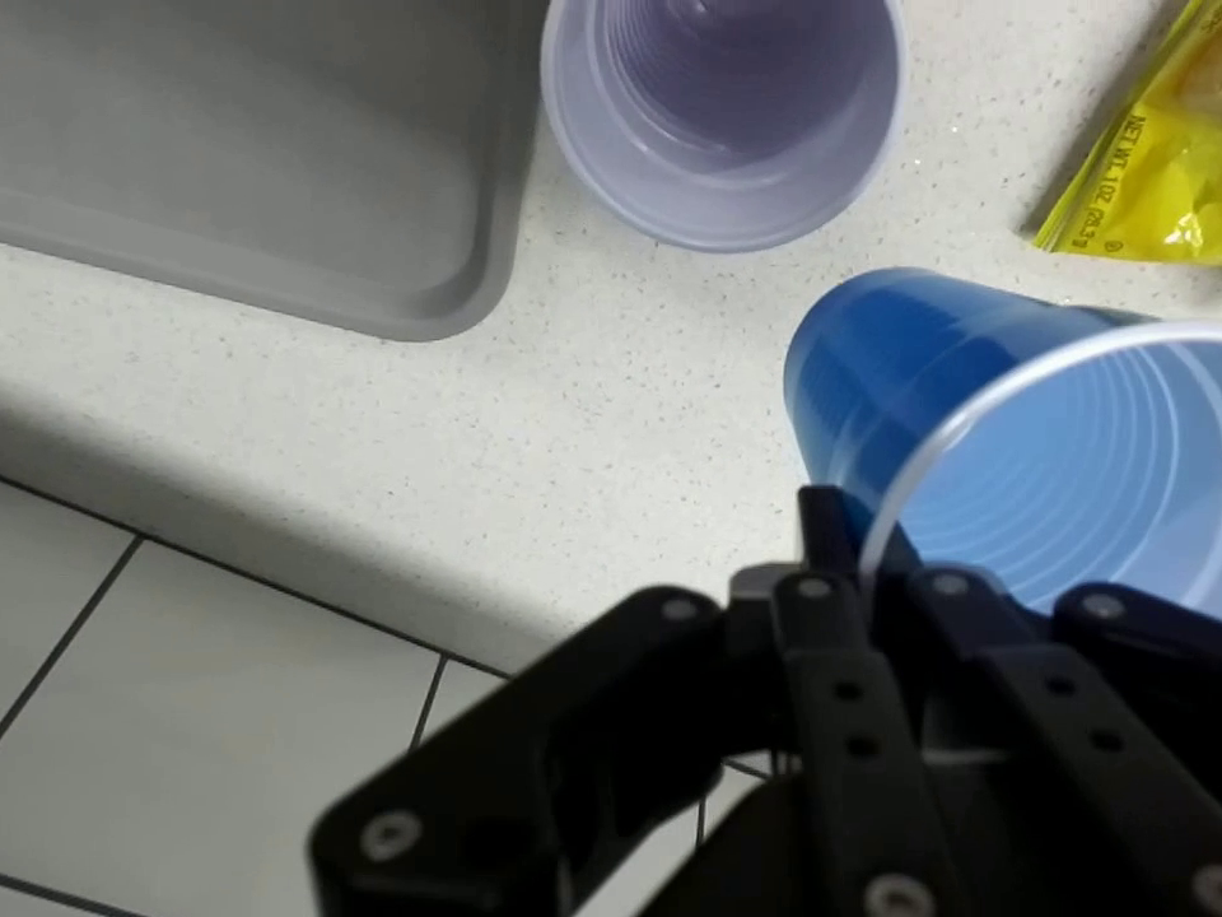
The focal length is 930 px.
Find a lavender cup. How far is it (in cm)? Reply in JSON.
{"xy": [723, 127], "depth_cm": 29.5}
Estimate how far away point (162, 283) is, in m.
0.459
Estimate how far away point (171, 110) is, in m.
0.395
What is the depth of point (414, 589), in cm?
58.3
